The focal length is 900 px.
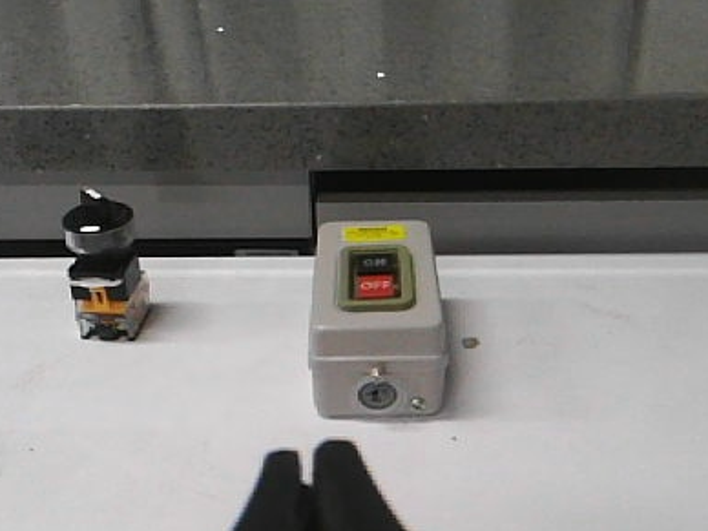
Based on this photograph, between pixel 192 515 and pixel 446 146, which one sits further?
pixel 446 146

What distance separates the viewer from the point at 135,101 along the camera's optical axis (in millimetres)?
489

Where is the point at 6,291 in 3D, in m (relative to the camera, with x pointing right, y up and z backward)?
(-0.197, -0.014, -0.500)

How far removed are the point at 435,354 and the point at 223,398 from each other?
0.10 meters

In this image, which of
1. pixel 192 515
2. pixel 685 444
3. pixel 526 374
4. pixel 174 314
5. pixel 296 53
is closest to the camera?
pixel 192 515

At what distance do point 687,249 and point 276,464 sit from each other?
47.0 centimetres

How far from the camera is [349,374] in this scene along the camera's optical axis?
382 mm

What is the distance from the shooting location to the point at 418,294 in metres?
0.39

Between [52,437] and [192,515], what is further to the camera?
[52,437]

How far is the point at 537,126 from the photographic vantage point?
47.6cm

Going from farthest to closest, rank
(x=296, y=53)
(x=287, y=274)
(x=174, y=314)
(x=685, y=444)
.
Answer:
(x=296, y=53) → (x=287, y=274) → (x=174, y=314) → (x=685, y=444)

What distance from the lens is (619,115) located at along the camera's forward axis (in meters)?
0.47

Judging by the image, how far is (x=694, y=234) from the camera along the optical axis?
1.721 ft

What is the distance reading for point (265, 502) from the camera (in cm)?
9.5

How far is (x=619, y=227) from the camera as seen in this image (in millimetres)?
523

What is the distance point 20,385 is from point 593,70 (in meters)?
0.35

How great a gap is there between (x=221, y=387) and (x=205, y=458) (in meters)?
0.05

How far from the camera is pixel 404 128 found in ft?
1.57

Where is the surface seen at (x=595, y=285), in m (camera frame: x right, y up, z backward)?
(0.130, -0.011, -0.493)

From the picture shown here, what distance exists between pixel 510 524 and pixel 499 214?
22.1 centimetres

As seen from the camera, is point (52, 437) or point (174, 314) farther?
point (174, 314)

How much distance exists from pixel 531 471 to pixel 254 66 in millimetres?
300

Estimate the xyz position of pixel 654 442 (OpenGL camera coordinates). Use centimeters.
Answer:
(12.4, -7.3, -38.2)
